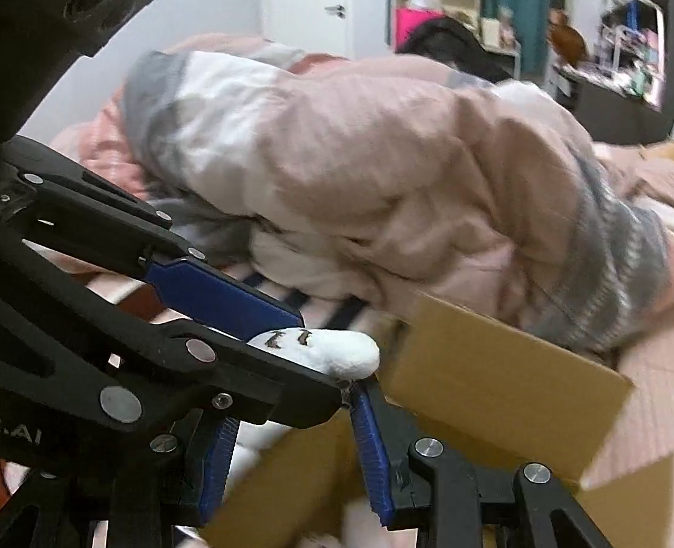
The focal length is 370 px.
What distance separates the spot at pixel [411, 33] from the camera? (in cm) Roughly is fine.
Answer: Around 165 centimeters
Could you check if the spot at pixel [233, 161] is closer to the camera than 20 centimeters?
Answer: No
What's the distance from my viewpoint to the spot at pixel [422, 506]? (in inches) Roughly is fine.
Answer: Around 3 inches
